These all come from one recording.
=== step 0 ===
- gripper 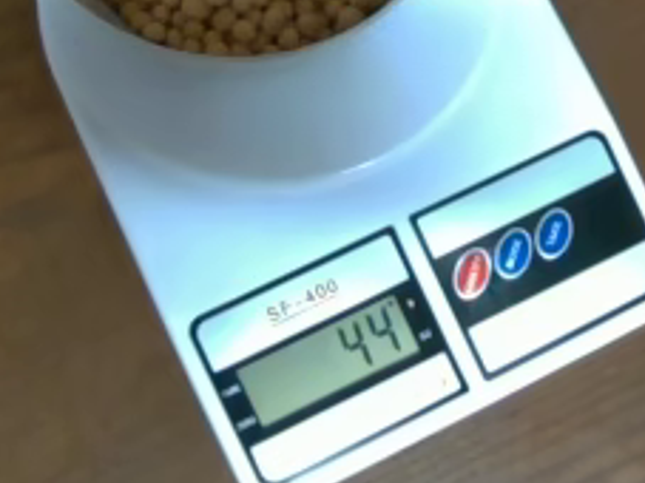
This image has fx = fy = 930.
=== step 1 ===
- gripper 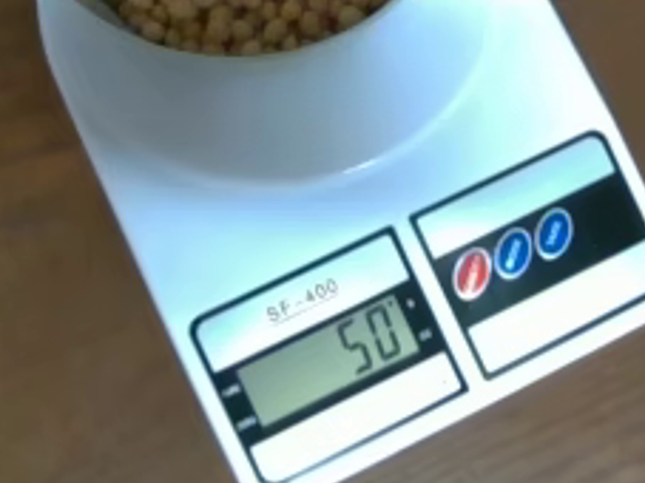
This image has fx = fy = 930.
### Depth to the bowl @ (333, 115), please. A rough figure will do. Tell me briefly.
The camera is 11 inches from the bowl @ (333, 115).

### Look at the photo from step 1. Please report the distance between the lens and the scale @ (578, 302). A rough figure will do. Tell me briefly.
11 inches from the camera.

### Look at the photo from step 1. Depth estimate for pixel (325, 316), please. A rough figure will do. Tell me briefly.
11 inches, roughly.

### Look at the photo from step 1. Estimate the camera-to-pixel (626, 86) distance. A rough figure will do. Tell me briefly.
The depth is 12 inches.

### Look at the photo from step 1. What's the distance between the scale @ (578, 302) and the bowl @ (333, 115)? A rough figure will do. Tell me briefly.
Approximately 4 inches.

